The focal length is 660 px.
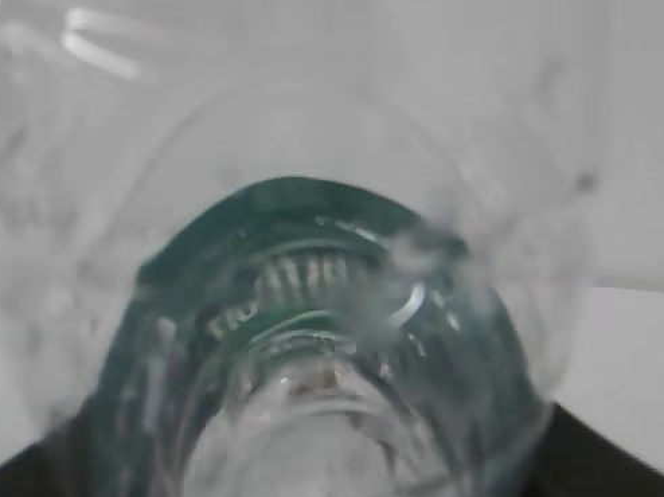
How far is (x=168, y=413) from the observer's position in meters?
0.095

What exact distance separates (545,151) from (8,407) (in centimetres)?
40.8

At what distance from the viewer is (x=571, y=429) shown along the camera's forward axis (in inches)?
3.28

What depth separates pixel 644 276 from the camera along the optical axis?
0.550m

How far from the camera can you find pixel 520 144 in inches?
19.15

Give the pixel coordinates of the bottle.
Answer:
(286,304)

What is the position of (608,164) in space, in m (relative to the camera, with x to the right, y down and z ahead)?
(0.206, -0.063, 0.497)

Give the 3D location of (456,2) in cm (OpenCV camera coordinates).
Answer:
(8.2, -16.3, 43.0)

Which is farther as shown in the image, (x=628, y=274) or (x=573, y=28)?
(x=628, y=274)

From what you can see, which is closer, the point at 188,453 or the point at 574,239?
the point at 188,453

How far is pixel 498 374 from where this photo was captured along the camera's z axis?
0.320 feet

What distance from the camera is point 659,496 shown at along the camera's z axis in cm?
6.9

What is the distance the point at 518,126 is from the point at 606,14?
9.3 cm

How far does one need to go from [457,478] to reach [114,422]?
0.170 ft

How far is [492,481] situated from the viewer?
0.278 feet

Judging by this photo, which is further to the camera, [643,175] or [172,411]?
[643,175]

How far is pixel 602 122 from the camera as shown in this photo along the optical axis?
0.479 m
